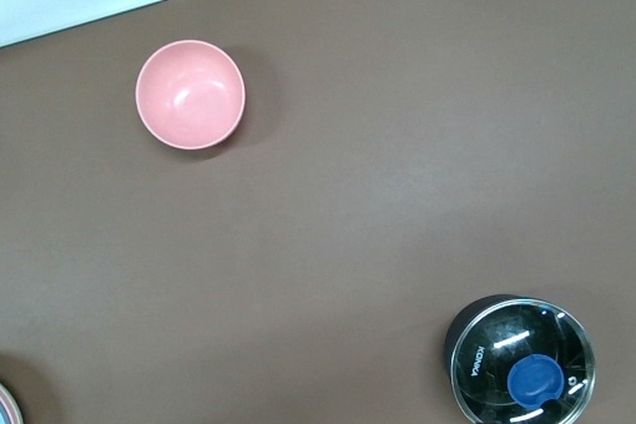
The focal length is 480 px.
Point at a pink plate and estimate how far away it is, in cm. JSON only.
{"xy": [191, 87], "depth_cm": 64.0}
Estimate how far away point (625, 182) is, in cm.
63.7
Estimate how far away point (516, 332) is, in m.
0.56
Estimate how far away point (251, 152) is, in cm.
64.5
